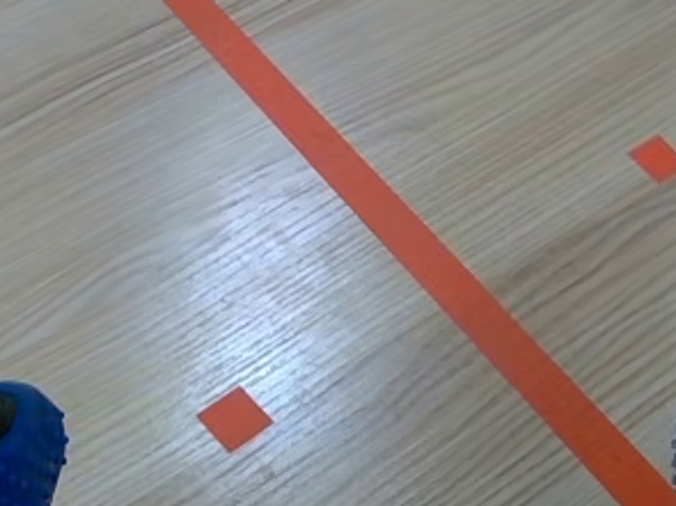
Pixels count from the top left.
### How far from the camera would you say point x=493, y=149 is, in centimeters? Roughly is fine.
Approximately 39 centimeters.

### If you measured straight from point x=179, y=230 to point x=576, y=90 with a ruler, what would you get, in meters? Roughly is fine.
Approximately 0.19 meters.

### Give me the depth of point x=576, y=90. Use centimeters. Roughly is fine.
Approximately 41 centimeters.

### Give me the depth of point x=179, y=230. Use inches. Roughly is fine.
Approximately 14 inches.

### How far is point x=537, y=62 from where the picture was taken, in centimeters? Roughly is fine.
Approximately 42 centimeters.

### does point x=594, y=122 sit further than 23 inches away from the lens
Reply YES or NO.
NO.

